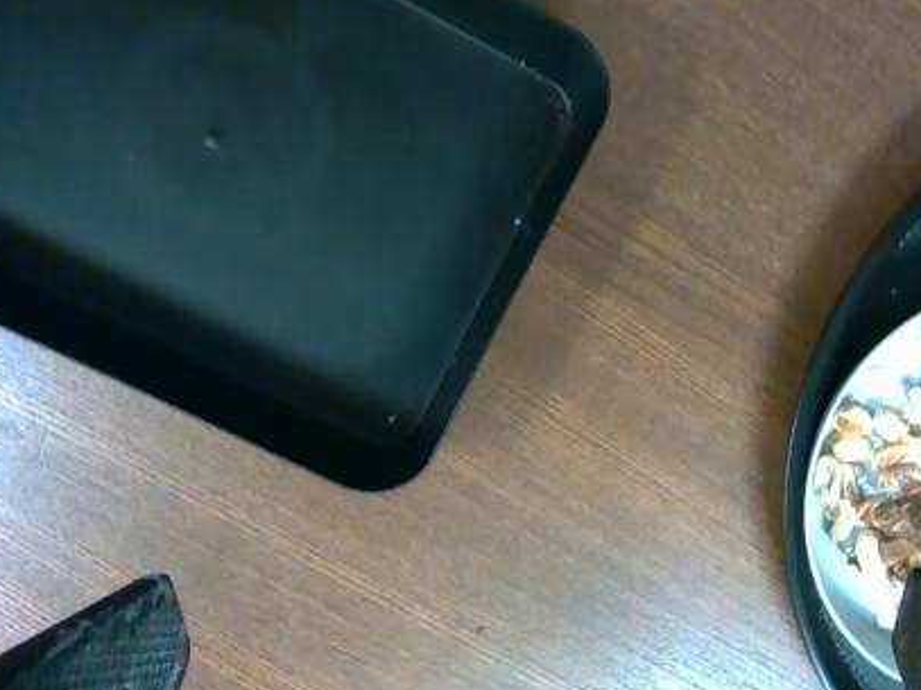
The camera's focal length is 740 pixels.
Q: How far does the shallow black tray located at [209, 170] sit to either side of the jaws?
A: left by 13.9 centimeters
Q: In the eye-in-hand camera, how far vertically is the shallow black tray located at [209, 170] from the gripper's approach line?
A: up by 0.7 centimeters
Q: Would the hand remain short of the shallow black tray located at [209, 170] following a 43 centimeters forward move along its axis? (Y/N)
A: N
